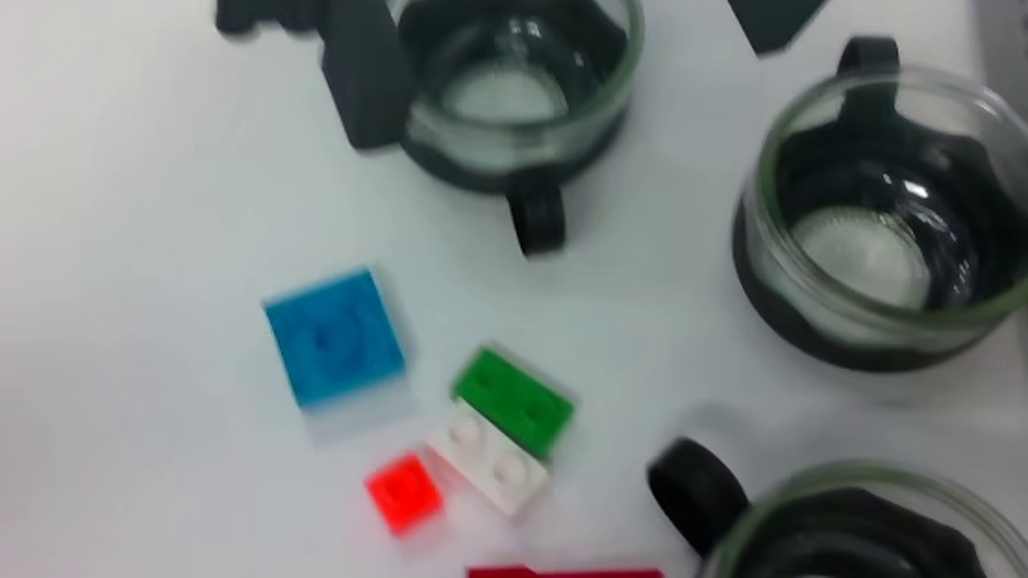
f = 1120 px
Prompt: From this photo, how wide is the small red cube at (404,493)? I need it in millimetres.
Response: My estimate is 15 mm.

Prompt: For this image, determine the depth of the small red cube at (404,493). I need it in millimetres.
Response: That's 287 mm.

